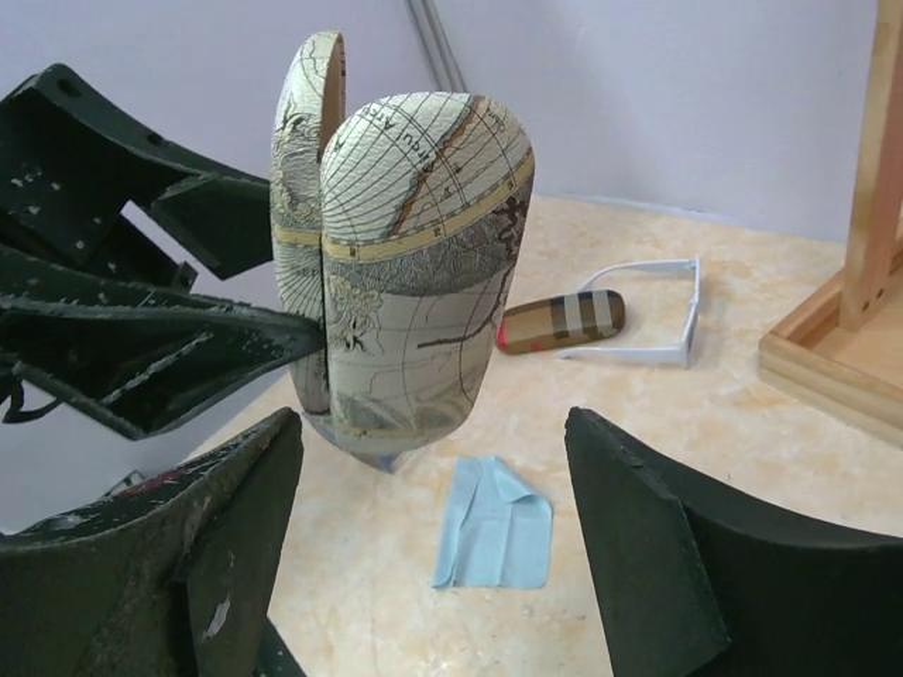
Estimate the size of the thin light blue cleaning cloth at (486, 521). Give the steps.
Real size: about 10.4 cm
Endpoints: (443, 521), (550, 521)
Apparent size = 550 - 443 = 107 px
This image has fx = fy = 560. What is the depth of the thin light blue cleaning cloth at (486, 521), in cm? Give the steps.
Distance from the camera = focal length * real size / apparent size = 560 * 10.4 / 107 = 54.4 cm
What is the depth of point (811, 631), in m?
0.057
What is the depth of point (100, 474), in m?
0.741
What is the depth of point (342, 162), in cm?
13.6
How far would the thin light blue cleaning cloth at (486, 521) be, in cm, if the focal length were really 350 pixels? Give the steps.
Distance from the camera = focal length * real size / apparent size = 350 * 10.4 / 107 = 34.0 cm
